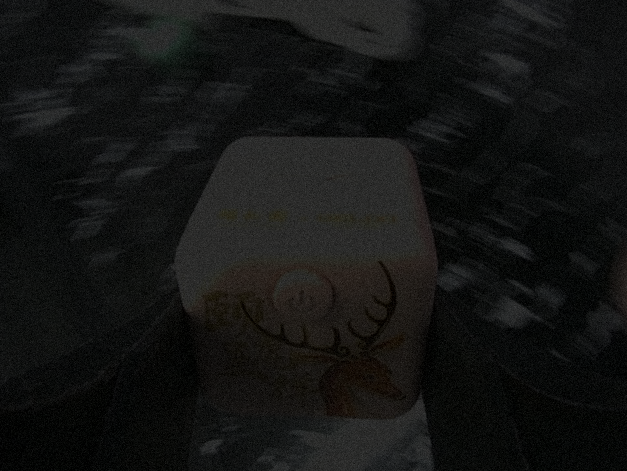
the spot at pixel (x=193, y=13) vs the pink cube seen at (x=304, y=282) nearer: pink cube seen at (x=304, y=282)
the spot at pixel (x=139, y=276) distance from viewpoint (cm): 46.8
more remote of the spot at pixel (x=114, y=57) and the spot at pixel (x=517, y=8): spot at pixel (x=114, y=57)
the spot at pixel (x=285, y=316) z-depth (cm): 11.2
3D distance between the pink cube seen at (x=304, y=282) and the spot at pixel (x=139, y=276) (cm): 39.5
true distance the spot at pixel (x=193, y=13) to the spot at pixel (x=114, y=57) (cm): 10.9
